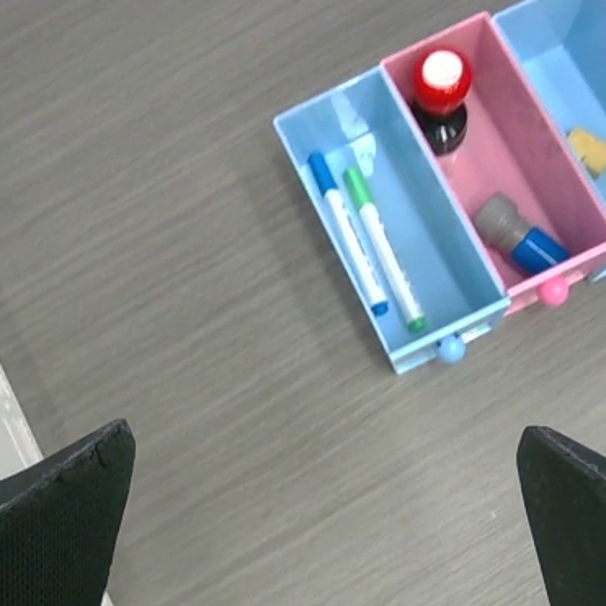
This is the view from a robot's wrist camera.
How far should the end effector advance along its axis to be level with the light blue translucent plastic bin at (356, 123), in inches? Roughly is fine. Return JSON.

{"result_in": 13}

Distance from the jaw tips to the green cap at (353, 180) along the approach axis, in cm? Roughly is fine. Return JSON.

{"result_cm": 29}

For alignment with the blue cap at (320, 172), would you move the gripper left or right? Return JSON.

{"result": "left"}

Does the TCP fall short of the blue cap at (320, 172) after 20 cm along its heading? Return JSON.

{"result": true}

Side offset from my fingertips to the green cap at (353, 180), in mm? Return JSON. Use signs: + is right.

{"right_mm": 11}

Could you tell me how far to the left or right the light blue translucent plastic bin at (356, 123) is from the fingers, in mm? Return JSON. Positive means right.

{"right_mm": 13}

